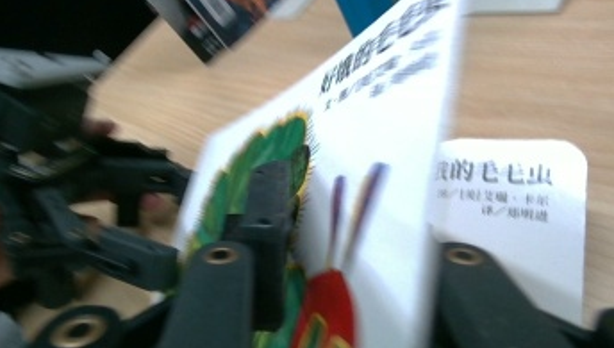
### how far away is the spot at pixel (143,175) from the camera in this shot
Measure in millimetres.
232 millimetres

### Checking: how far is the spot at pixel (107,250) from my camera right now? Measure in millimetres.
169 millimetres

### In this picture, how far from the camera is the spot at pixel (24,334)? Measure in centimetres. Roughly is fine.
28 centimetres

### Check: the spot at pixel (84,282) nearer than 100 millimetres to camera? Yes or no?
No

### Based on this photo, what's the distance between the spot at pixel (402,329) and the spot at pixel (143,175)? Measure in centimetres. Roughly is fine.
21 centimetres

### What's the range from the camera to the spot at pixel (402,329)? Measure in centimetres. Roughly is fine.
6 centimetres

